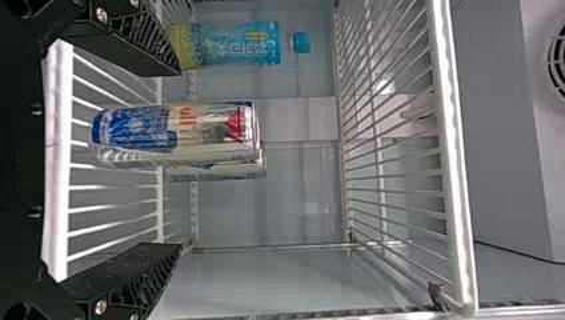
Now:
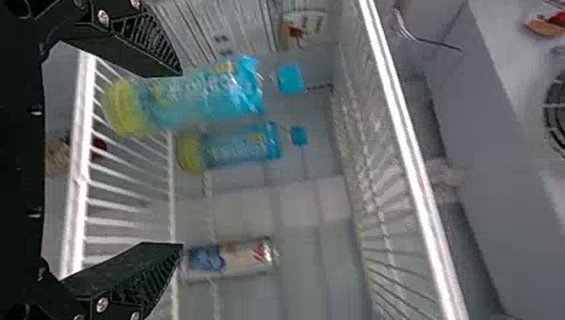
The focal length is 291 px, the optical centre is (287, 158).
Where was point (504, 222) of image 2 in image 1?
[482, 153]
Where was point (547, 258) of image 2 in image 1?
[514, 184]
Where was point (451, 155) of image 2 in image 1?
hidden
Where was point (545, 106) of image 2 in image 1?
[557, 36]
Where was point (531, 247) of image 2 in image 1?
[501, 175]
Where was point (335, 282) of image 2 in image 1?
[313, 197]
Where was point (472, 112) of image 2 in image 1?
[478, 43]
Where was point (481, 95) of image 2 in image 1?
[493, 24]
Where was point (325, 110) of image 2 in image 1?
[326, 25]
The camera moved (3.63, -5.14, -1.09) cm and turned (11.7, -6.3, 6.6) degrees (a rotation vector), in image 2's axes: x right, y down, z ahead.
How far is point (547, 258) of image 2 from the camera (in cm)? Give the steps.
Match in image 1: (514, 184)
Lens distortion: small
With the camera's turn undone = (514, 184) rotated by (-11.7, 6.3, -6.6) degrees = (585, 219)
Parallax in y = 219 - 258 = -39 px
Pixels from centre = 219 - 158 = 61 px
Depth = (focal length * move down - pixels from centre * move ahead) / parallax = (291 * (-5.14) - 61 * (-1.09)) / (-39) = (-1495.74 - (-66.49)) / (-39) = -1429.25 / (-39) = 36.6 cm
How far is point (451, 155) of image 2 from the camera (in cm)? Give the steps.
Match in image 1: hidden, so can't triangulate
Estimated depth: about 53.0 cm
